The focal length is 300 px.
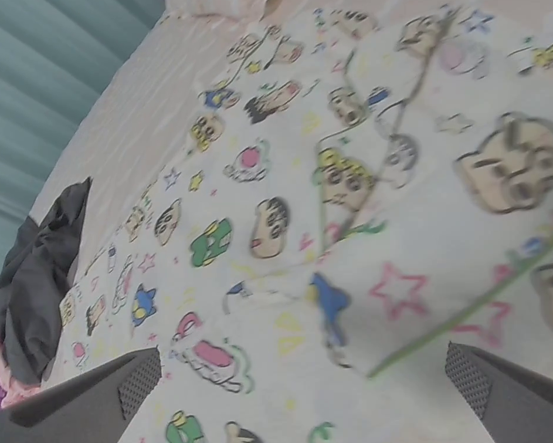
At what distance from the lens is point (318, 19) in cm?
26.8

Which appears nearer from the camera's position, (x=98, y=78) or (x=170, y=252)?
(x=170, y=252)

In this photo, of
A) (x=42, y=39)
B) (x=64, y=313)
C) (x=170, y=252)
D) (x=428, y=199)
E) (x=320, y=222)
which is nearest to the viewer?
(x=428, y=199)

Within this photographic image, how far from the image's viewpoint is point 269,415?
0.167m

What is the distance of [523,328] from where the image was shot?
105 mm

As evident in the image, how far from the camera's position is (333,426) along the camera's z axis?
142 millimetres

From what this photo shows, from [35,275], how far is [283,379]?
47.0 centimetres

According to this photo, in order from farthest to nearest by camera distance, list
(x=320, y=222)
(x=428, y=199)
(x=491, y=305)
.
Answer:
(x=320, y=222) > (x=428, y=199) > (x=491, y=305)

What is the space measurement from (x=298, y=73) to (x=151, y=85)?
468mm

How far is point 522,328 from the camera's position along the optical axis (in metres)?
0.106

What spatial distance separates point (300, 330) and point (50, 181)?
1355 millimetres

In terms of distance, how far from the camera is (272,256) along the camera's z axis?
0.211 m

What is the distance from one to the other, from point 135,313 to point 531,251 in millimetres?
331

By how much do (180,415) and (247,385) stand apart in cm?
7.6

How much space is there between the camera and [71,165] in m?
0.860

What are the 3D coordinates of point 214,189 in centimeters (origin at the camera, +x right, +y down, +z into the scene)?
(-6.0, -3.1, 29.0)

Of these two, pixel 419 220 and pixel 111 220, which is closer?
pixel 419 220

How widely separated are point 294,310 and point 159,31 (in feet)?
3.322

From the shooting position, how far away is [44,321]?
1.384ft

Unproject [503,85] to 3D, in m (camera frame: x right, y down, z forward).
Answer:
(0.142, -0.084, 0.150)

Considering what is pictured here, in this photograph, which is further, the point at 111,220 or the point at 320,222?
the point at 111,220

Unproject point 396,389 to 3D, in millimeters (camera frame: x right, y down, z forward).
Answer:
(57, 81, 130)

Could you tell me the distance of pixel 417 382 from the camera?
12.5 cm
